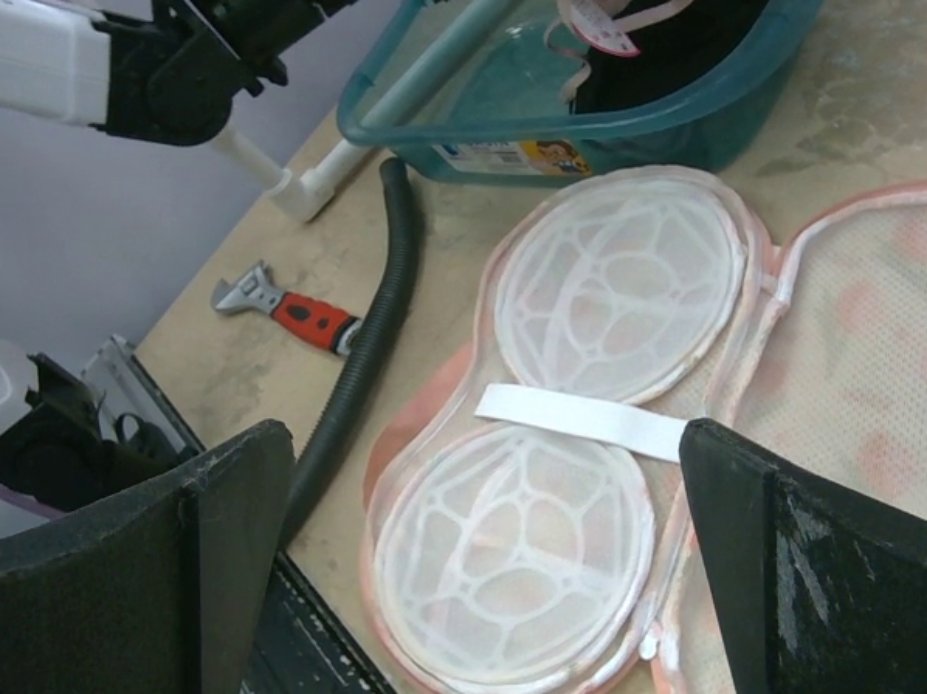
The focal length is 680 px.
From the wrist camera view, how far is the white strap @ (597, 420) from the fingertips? 21.6 cm
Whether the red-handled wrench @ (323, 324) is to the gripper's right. No
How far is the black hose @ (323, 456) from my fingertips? 32.5 cm
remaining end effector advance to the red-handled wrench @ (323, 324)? 27.6 cm
